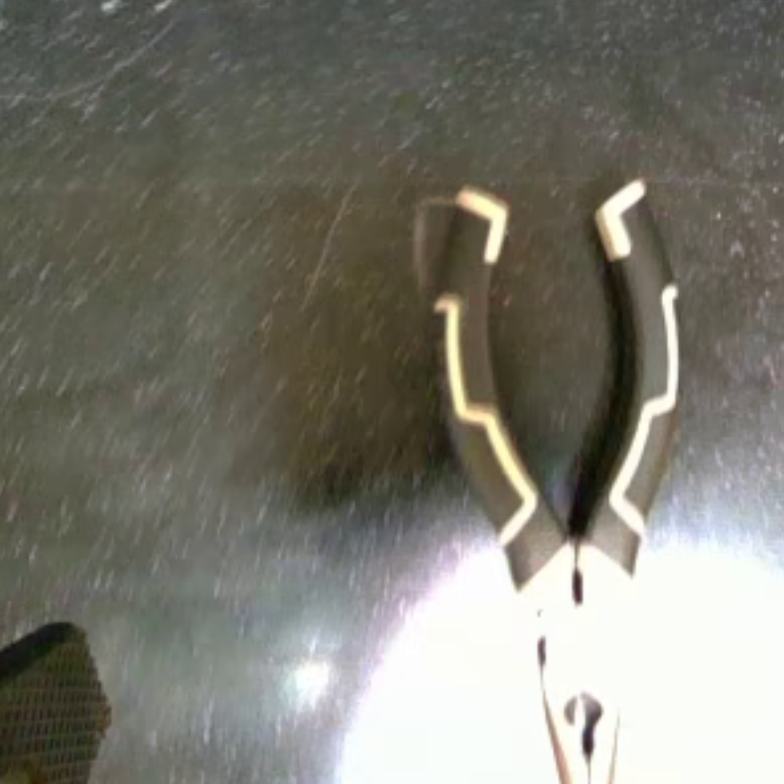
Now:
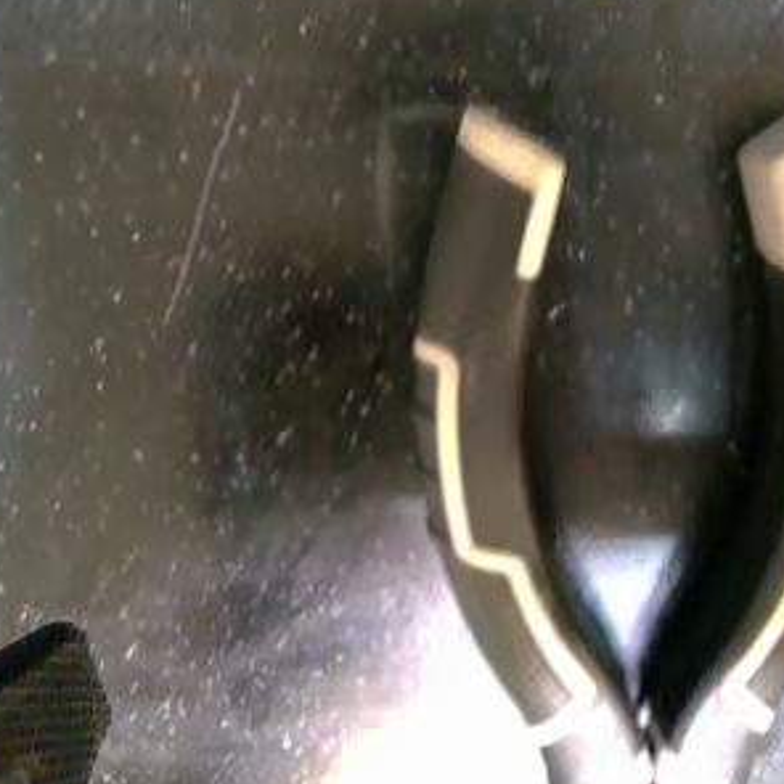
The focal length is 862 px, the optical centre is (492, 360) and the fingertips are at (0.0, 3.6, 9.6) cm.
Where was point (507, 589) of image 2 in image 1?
[484, 434]
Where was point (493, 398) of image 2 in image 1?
[477, 322]
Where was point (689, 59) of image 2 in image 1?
[568, 174]
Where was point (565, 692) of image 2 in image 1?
[519, 500]
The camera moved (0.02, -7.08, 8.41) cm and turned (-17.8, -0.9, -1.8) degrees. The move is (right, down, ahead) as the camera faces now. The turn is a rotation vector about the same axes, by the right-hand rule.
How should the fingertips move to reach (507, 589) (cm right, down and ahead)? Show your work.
Match in image 1: (484, 434)
Lens distortion: small
Without the rotation = (484, 434) rotated by (17.8, 0.9, 1.8) degrees = (500, 163)
Shift in y = 163 - 589 = -426 px
Pixels from centre = 163 - 360 = -197 px
Depth = (focal length * move down - pixels from centre * move ahead) / shift = (862 * (-7.08) - (-197) * 8.41) / (-426) = (-6102.96 - (-1656.77)) / (-426) = -4446.19 / (-426) = 10.4 cm
Right of the camera = (x - centre x) * depth / focal length = (507 - 492) * 10.4 / 862 = 0.2 cm
Down from the camera = (y - centre y) * depth / focal length = (589 - 360) * 10.4 / 862 = 2.8 cm
Offset = (right, down, depth) - fingertips = (0.2, 2.8, 10.4) - (0.0, 3.6, 9.6) = (0.2, -0.8, 0.8) cm
Would closing now pinch that exact spot? maybe
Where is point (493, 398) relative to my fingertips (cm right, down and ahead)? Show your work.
Match in image 1: (477, 322)
Lens distortion: small
Without the rotation = (477, 322) rotated by (17.8, 0.9, 1.8) degrees = (496, 41)
Shift in y = 41 - 398 = -357 px
Pixels from centre = 41 - 360 = -319 px
Depth = (focal length * move down - pixels from centre * move ahead) / shift = (862 * (-7.08) - (-319) * 8.41) / (-357) = (-6102.96 - (-2682.79)) / (-357) = -3420.17 / (-357) = 9.6 cm
Right of the camera = (x - centre x) * depth / focal length = (493 - 492) * 9.6 / 862 = 0.0 cm
Down from the camera = (y - centre y) * depth / focal length = (398 - 360) * 9.6 / 862 = 0.4 cm
Offset = (right, down, depth) - fingertips = (0.0, 0.4, 9.6) - (0.0, 3.6, 9.6) = (0.0, -3.2, 0.0) cm
Would closing now pinch that exact spot? no
